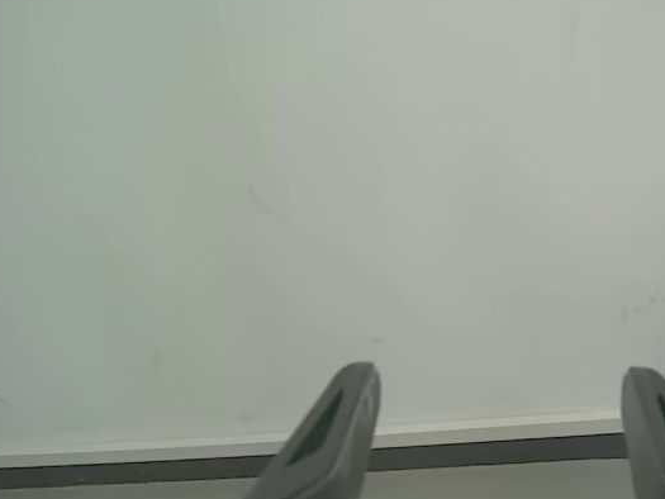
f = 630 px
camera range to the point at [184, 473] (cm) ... 88.5
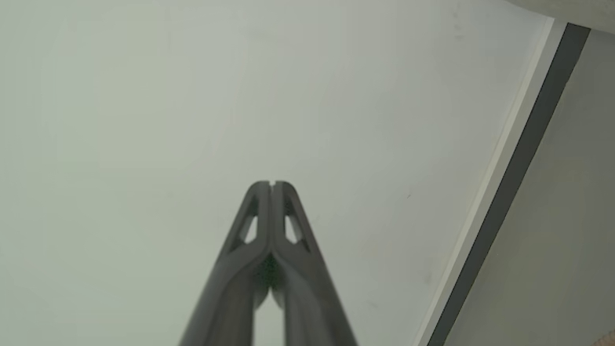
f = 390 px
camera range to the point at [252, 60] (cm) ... 52.9
